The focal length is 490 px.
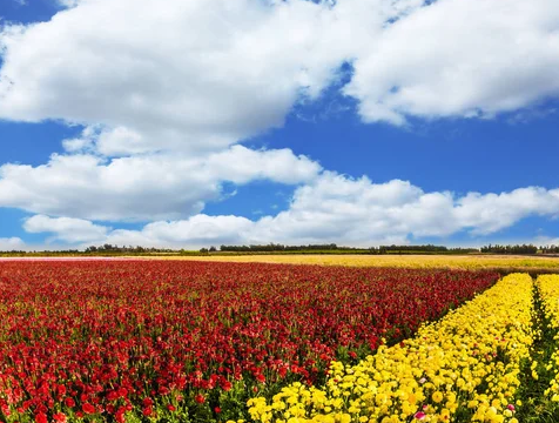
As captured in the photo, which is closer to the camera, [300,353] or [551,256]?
[300,353]

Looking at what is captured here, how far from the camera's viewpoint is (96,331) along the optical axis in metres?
10.7

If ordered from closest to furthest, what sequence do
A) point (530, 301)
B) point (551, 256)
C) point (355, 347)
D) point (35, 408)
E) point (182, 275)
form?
point (35, 408) < point (355, 347) < point (530, 301) < point (182, 275) < point (551, 256)

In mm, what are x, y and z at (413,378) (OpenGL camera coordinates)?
(1748, -2178, -6286)

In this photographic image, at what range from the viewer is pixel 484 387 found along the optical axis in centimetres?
700

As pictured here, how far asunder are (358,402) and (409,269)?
81.2ft

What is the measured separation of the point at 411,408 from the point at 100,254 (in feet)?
241

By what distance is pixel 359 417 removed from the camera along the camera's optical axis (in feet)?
17.2

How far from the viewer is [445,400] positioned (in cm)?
607

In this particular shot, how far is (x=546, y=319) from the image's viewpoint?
14.4 meters

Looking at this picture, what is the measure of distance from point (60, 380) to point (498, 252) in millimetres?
76629

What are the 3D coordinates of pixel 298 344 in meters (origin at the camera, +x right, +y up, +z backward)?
(0.35, -2.42, -8.85)

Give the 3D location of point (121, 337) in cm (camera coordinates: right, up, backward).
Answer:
(-319, -257, -1006)

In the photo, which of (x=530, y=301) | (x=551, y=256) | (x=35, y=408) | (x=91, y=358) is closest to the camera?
(x=35, y=408)

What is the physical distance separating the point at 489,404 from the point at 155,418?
3994 millimetres

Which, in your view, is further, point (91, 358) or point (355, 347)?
point (355, 347)

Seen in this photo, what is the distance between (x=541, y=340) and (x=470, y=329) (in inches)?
141

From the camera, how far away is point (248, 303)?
43.7ft

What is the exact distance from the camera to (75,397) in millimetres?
6900

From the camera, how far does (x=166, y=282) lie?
19.5m

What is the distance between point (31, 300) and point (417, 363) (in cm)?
1280

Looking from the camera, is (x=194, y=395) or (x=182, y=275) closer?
(x=194, y=395)

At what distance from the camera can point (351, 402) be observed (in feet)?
17.9
